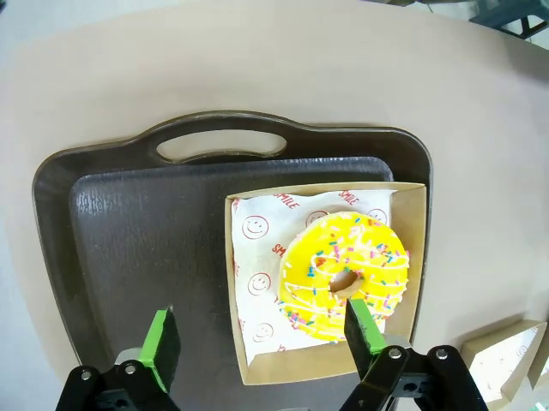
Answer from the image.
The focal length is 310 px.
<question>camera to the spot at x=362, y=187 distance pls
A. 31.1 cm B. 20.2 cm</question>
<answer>B. 20.2 cm</answer>
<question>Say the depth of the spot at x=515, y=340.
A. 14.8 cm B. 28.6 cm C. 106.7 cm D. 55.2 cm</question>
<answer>B. 28.6 cm</answer>
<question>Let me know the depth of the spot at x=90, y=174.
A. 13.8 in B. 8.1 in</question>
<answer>B. 8.1 in</answer>
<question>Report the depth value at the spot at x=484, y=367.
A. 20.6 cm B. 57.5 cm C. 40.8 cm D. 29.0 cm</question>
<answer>D. 29.0 cm</answer>
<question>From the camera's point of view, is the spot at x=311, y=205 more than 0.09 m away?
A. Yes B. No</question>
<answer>A. Yes</answer>
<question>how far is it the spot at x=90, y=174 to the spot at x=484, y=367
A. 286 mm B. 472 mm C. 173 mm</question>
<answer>B. 472 mm</answer>
